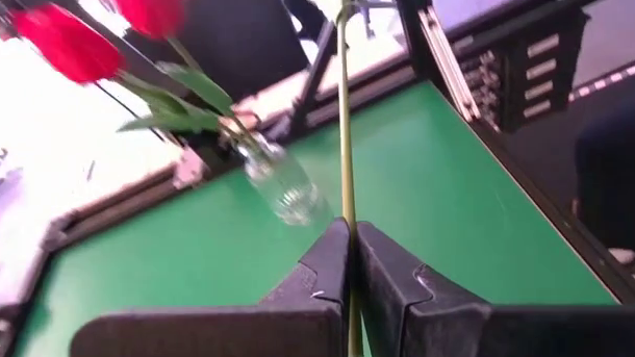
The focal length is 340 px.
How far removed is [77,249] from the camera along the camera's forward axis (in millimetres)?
595

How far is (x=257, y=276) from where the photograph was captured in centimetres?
41.1

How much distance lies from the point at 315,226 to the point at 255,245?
0.086 meters

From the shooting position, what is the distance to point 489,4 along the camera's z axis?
53.7cm

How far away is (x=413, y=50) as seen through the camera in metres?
0.478

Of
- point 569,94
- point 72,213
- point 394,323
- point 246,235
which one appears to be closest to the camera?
point 394,323

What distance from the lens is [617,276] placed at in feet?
0.881

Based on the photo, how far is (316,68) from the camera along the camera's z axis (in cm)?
46.8

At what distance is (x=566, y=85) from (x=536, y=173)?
30.9 centimetres

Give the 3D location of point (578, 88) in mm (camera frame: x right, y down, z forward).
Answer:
(1079, -370, 1370)

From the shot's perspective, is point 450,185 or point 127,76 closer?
point 127,76

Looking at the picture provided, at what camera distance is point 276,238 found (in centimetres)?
43.5

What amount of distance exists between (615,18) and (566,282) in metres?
1.901

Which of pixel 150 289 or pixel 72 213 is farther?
pixel 72 213

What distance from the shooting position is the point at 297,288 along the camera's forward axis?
2.50 inches

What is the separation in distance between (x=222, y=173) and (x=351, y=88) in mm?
252

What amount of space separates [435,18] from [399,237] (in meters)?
0.288

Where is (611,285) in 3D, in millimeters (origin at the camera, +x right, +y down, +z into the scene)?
(238, 87, 267)

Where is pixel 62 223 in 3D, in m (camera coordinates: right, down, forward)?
(-0.480, 0.085, 0.634)

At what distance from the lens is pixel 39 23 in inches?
6.82

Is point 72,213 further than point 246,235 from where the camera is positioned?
Yes

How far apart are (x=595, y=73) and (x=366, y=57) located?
4.490 ft

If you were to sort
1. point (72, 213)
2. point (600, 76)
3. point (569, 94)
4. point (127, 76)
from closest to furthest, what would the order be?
point (127, 76), point (569, 94), point (72, 213), point (600, 76)
